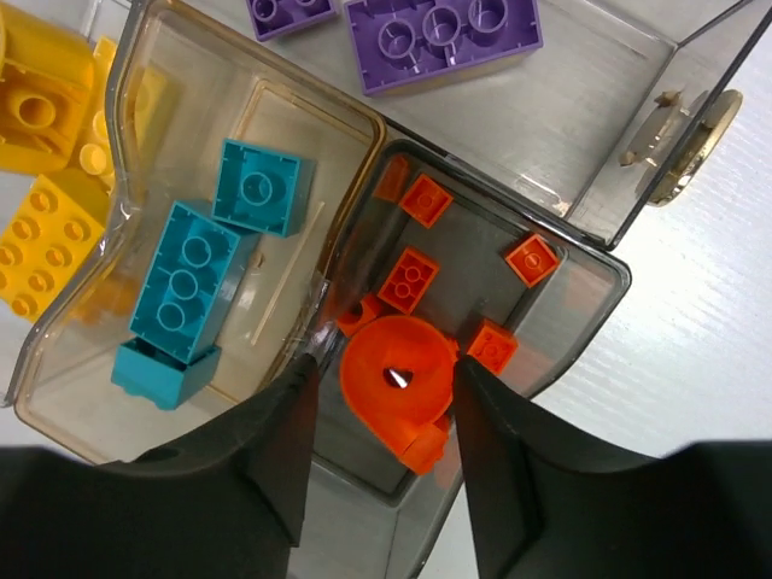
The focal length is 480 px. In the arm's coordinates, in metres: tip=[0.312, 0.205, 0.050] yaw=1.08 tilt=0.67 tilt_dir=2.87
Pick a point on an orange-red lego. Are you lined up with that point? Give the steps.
Orange-red lego: at (532, 259)
Spot straight below the gripper: (405, 329)
Error right in the picture ~ 0.050 m
Error up in the picture ~ 0.028 m
Picture right, in the arm's axes = (cos(yaw), sin(yaw)) = (cos(1.08), sin(1.08)) = (0.471, 0.882)
Picture up, in the arm's axes = (-sin(yaw), cos(yaw)) = (-0.882, 0.471)
Move = error right * picture right + error up * picture up = 0.050 * (0.471, 0.882) + 0.028 * (-0.882, 0.471) = (-0.001, 0.057) m
Target = tip + move = (0.312, 0.205) + (-0.001, 0.057) = (0.311, 0.262) m
Length of the move = sqrt((-0.001)**2 + 0.057**2) = 0.057 m
Lined up (within 0.02 m)? 0.057 >= 0.02, so no
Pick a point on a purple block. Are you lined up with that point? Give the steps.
Purple block: at (274, 17)
Spot straight below the gripper: (405, 329)
Error right in the picture ~ -0.046 m
Error up in the picture ~ 0.117 m
Picture right, in the arm's axes = (cos(yaw), sin(yaw)) = (cos(1.08), sin(1.08)) = (0.471, 0.882)
Picture up, in the arm's axes = (-sin(yaw), cos(yaw)) = (-0.882, 0.471)
Move = error right * picture right + error up * picture up = -0.046 * (0.471, 0.882) + 0.117 * (-0.882, 0.471) = (-0.125, 0.015) m
Target = tip + move = (0.312, 0.205) + (-0.125, 0.015) = (0.187, 0.220) m
Length of the move = sqrt((-0.125)**2 + 0.015**2) = 0.126 m
Lined up (within 0.02 m)? 0.126 >= 0.02, so no
